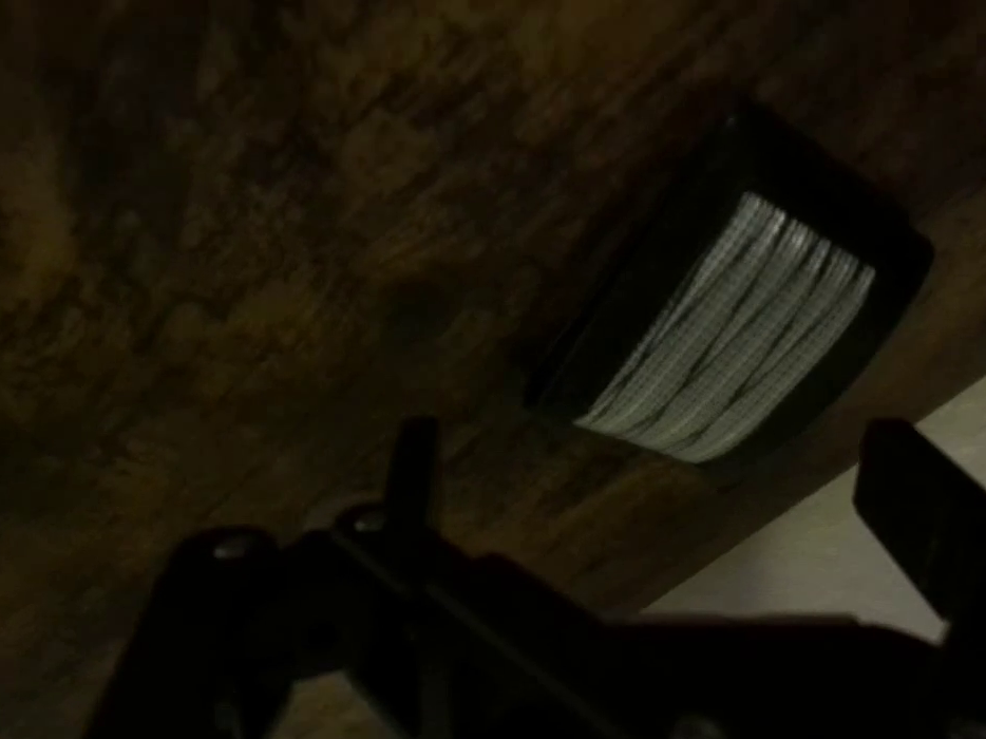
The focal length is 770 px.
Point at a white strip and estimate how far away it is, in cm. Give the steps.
Location: (744, 330)
Edge pixels: (655, 449), (816, 233)
Apparent span = sqrt((816 - 655)**2 + (449 - 233)**2) = 269 px
True span ~ 8.9 cm
Depth = focal length * true span / apparent span = 770 * 8.9 / 269 = 25.5 cm
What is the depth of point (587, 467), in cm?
31.3
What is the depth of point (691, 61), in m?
0.210
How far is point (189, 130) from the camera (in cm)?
19.0
